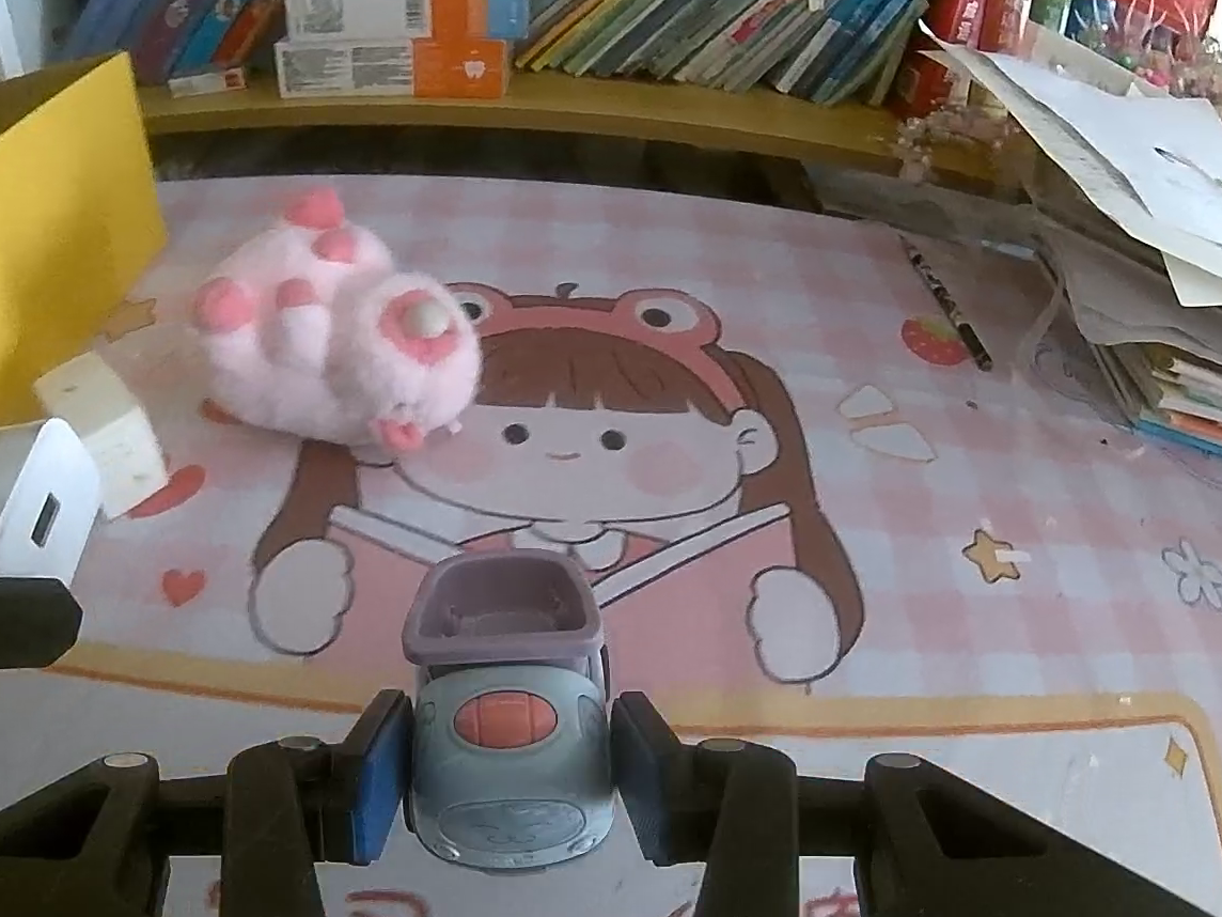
Of the small blue-grey toy truck at column 507, row 729 and the pink checked desk mat at column 940, row 494, which is a longer way from the camera? The pink checked desk mat.
Teleop here, how wide is the small blue-grey toy truck at column 507, row 729 so I can set the jaws? About 31 millimeters.
Need to know how long the small blue-grey toy truck at column 507, row 729 is before moving on. About 57 millimeters.
